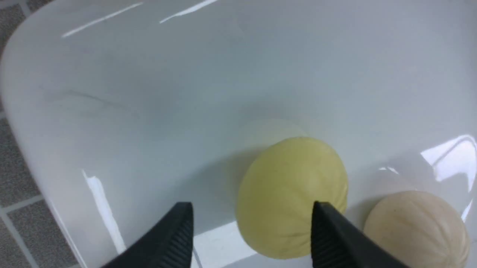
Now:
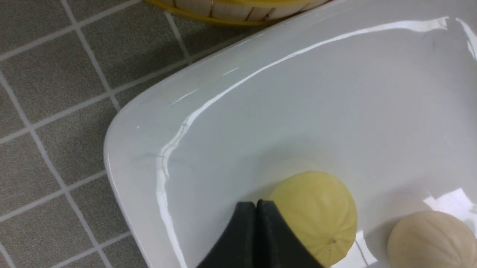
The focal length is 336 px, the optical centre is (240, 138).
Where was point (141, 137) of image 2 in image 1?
[57, 66]
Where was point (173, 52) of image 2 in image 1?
out of view
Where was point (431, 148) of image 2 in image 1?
[430, 118]
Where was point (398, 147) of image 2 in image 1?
[394, 113]
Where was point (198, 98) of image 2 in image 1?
[146, 18]
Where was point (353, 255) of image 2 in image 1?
hidden
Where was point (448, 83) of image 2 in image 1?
[463, 40]
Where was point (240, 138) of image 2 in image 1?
[203, 83]
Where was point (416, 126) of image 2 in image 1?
[418, 90]
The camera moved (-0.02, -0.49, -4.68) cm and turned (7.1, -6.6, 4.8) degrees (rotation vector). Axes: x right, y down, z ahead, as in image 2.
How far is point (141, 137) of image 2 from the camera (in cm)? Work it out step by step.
Match in image 1: (57, 66)
Lens distortion: small
Without the rotation = (57, 66) rotated by (-7.1, 6.6, -4.8) degrees = (104, 124)
Parallax in x = 104 - 141 = -37 px
Pixels from centre = 104 - 240 = -136 px
Depth = (focal length * move right - pixels from centre * move ahead) / parallax = (336 * (-0.02) - (-136) * (-4.68)) / (-37) = (-6.72 - 636.48) / (-37) = -643.2 / (-37) = 17.4 cm
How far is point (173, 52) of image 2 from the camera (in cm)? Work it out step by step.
Match in image 1: out of view, so can't triangulate
Depth ≈ 19.3 cm
